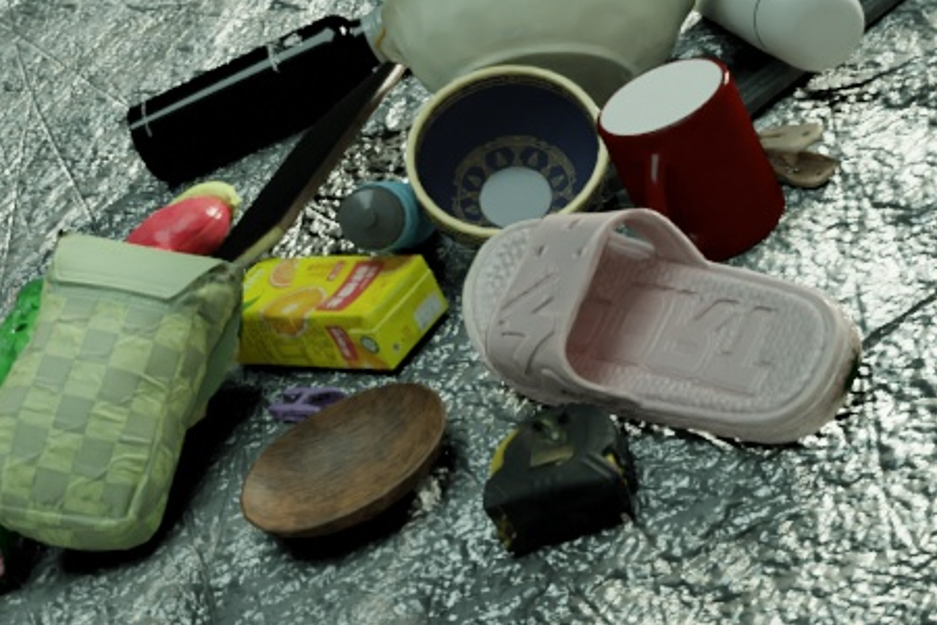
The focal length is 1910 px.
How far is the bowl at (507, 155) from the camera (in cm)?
108.3
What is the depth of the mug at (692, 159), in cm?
97.9
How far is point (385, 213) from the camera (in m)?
1.07
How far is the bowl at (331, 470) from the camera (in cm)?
95.0
